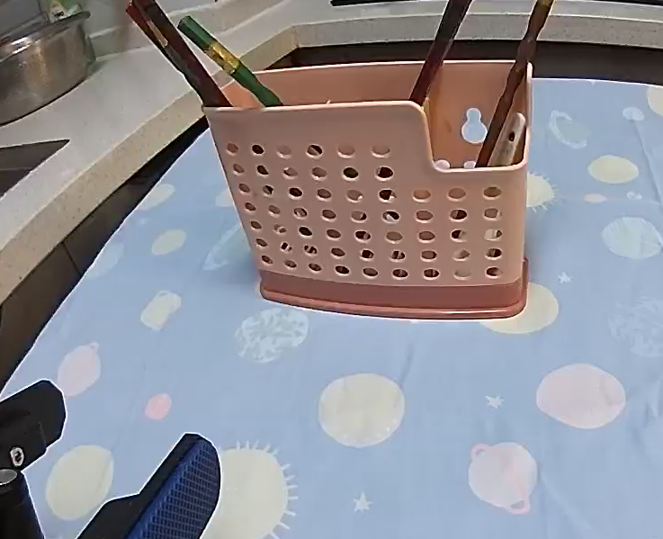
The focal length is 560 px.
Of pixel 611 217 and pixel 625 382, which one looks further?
pixel 611 217

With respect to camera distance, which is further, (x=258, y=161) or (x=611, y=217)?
(x=611, y=217)

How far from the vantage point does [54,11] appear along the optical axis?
3.042 ft

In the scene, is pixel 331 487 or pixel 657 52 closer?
pixel 331 487

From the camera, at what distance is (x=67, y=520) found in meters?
0.283

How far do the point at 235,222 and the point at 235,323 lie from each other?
0.128m

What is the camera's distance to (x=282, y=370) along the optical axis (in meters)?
0.341

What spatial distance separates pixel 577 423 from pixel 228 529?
191 millimetres

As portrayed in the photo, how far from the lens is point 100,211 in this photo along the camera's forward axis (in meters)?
0.554

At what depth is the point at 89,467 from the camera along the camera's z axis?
31.1 centimetres

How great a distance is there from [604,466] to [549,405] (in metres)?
0.048

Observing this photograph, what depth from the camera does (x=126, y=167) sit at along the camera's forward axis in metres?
0.572

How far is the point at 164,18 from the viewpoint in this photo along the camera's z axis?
267 millimetres

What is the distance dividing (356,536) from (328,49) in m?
0.751

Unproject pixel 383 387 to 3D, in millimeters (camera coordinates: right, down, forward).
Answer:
(29, 67, 314)

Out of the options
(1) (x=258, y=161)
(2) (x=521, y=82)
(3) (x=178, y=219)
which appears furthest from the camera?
(3) (x=178, y=219)

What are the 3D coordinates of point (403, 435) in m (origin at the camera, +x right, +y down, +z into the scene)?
(0.036, 0.088, 0.285)

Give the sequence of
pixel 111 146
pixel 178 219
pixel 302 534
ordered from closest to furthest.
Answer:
pixel 302 534 < pixel 178 219 < pixel 111 146

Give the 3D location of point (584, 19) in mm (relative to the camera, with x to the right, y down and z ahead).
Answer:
(321, -340, 634)

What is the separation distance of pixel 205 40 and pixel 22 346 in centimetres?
35.8

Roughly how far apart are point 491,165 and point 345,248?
0.101 m

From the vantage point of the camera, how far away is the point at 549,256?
37.1 centimetres

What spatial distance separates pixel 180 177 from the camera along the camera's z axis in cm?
58.3
